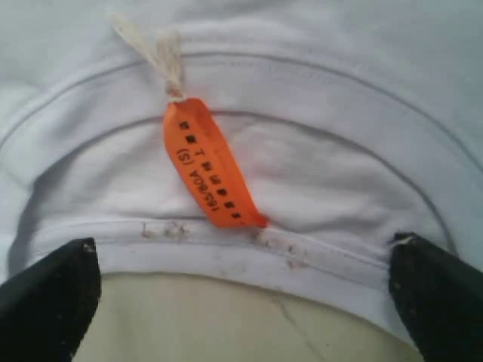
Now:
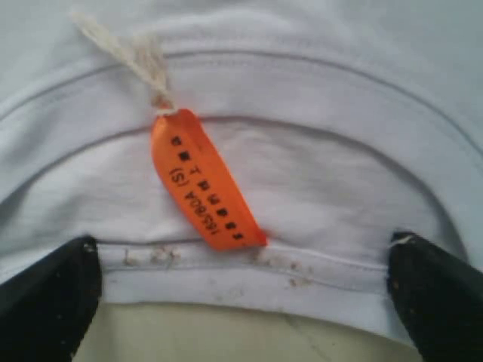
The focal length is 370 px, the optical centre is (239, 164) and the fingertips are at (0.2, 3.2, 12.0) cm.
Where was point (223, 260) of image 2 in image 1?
[227, 238]
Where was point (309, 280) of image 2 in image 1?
[305, 263]
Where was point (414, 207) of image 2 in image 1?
[411, 210]
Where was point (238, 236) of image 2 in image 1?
[236, 215]
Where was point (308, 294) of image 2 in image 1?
[304, 277]
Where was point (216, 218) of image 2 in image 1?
[217, 196]
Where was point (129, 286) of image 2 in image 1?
[146, 256]
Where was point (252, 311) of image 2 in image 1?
[252, 287]
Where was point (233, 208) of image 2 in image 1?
[234, 190]
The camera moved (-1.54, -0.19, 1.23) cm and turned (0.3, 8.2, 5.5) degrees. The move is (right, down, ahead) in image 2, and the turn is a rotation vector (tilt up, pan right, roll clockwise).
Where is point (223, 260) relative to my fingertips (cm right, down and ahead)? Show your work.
In image 1: (227, 238)
Lens distortion: small
Without the rotation = (227, 238) rotated by (-0.3, -8.2, -5.5) degrees = (181, 244)
Parallax in x = 181 - 223 = -42 px
Pixels from centre = 181 - 239 = -58 px
Depth = (focal length * move right - pixels from centre * move ahead) / parallax = (370 * (-1.54) - (-58) * 1.23) / (-42) = (-569.8 - (-71.34)) / (-42) = -498.46 / (-42) = 11.9 cm
Right of the camera = (x - centre x) * depth / focal length = (223 - 239) * 11.9 / 370 = -0.5 cm
Down from the camera = (y - centre y) * depth / focal length = (260 - 164) * 11.9 / 370 = 3.1 cm
From the fingertips = (right, down, depth) - fingertips = (-0.5, 3.1, 11.9) - (0.2, 3.2, 12.0) = (-0.7, -0.1, -0.1) cm
Between the fingers? yes
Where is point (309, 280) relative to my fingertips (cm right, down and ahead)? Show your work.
In image 1: (305, 263)
Lens distortion: small
Without the rotation = (305, 263) rotated by (-0.3, -8.2, -5.5) degrees = (261, 259)
Parallax in x = 261 - 309 = -48 px
Pixels from centre = 261 - 239 = 22 px
Depth = (focal length * move right - pixels from centre * move ahead) / parallax = (370 * (-1.54) - 22 * 1.23) / (-48) = (-569.8 - 27.06) / (-48) = -596.86 / (-48) = 12.4 cm
Right of the camera = (x - centre x) * depth / focal length = (309 - 239) * 12.4 / 370 = 2.3 cm
Down from the camera = (y - centre y) * depth / focal length = (280 - 164) * 12.4 / 370 = 3.9 cm
From the fingertips = (right, down, depth) - fingertips = (2.3, 3.9, 12.4) - (0.2, 3.2, 12.0) = (2.1, 0.7, 0.4) cm
Between the fingers? maybe
